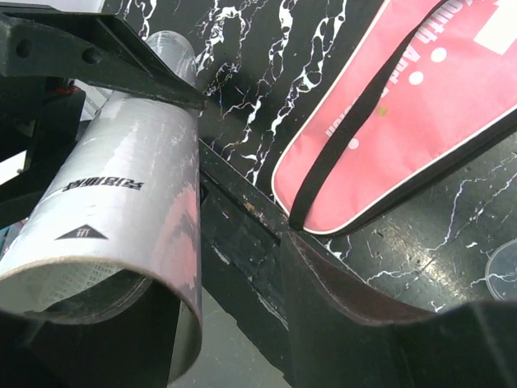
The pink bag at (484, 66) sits 28 centimetres from the camera.
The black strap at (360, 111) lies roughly 24 centimetres from the fingertips.
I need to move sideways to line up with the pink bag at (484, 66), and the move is 20 centimetres to the right.
